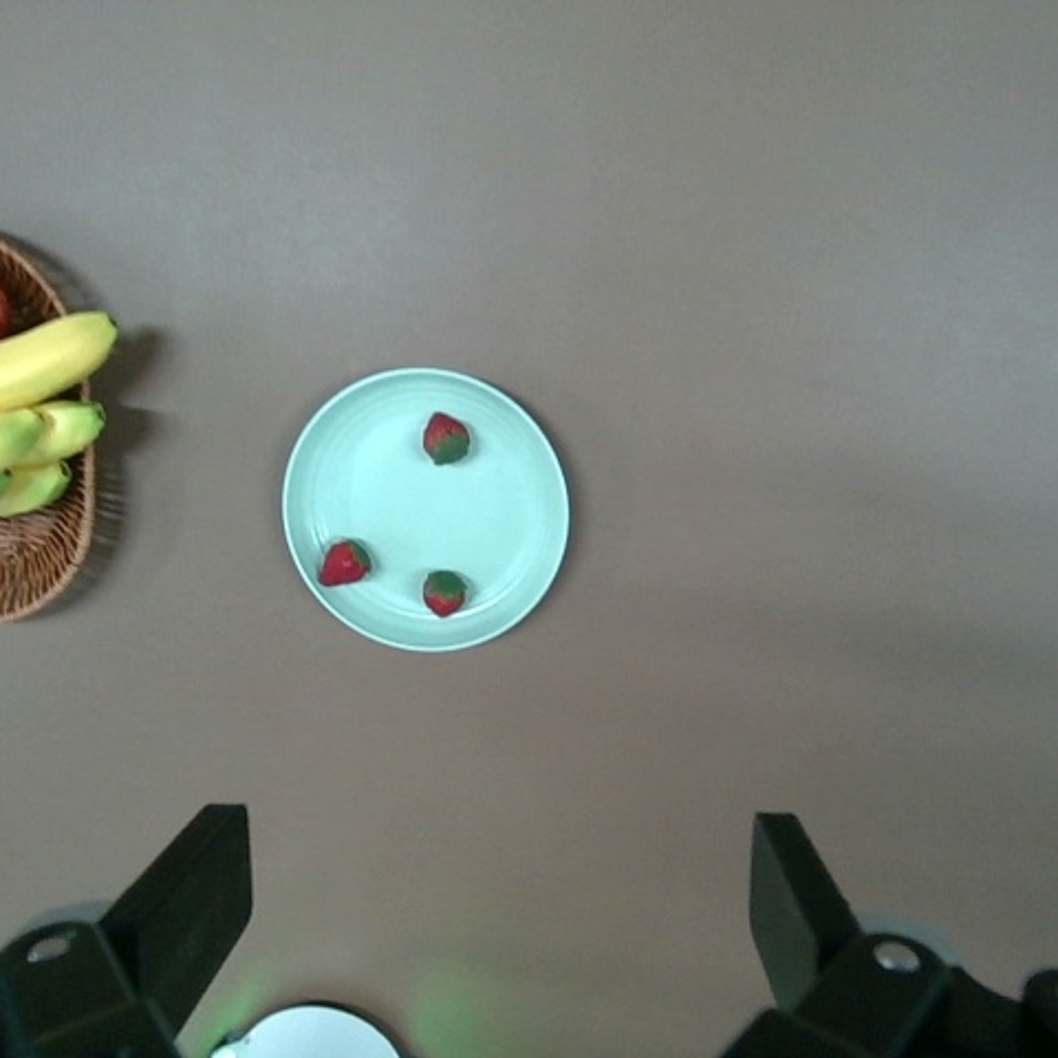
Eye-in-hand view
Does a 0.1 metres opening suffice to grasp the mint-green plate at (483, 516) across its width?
No.
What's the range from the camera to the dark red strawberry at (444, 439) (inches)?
Somewhere near 22.8 inches.
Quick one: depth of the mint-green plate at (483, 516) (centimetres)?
It's 61.1 centimetres away.
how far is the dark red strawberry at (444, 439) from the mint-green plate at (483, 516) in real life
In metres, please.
The distance is about 0.065 metres.
